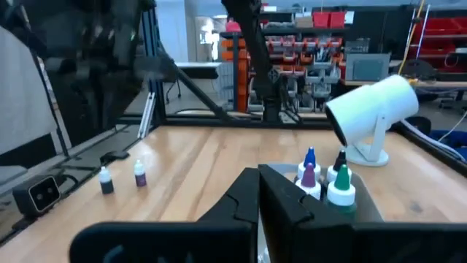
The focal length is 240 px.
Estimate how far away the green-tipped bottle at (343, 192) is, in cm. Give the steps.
Real size ≈ 2.7 cm
Edges: (327, 192), (354, 192)
Apparent size = 354 - 327 = 27 px
Depth = focal length · real size / apparent size = 240 · 2.7 / 27 = 24.0 cm
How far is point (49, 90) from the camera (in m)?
2.12
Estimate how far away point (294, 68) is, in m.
2.16
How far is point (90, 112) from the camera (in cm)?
32.1
